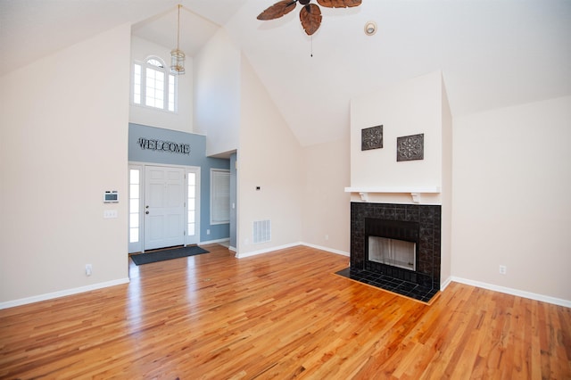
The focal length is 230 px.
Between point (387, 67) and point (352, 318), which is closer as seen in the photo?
point (352, 318)

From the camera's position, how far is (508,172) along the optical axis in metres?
3.36

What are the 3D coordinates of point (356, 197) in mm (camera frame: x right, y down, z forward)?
(1355, 145, 4465)

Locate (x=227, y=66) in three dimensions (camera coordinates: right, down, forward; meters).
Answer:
(-1.39, -2.94, 5.56)

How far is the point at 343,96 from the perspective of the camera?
181 inches

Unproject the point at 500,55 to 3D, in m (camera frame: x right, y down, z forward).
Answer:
(2.77, -1.73, 3.02)

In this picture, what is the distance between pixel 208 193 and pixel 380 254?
467 cm

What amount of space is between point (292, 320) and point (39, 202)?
3.61m

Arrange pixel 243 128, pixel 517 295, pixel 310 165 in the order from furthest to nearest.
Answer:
pixel 310 165
pixel 243 128
pixel 517 295

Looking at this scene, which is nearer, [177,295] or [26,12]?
[26,12]

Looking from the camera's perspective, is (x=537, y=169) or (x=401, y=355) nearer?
(x=401, y=355)

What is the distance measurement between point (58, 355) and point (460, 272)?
5.13 metres

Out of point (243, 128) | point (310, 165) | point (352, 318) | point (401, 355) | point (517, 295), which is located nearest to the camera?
point (401, 355)

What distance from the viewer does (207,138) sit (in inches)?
254

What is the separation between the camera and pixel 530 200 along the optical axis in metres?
3.21

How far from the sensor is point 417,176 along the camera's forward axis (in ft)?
11.9

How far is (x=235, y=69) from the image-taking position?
5258mm

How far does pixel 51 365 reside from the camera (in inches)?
77.3

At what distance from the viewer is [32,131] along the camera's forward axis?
306 cm

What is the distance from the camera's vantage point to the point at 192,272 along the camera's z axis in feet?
13.9

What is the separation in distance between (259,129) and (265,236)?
8.29 ft

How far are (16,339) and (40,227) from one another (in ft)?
4.60

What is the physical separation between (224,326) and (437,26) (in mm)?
4529
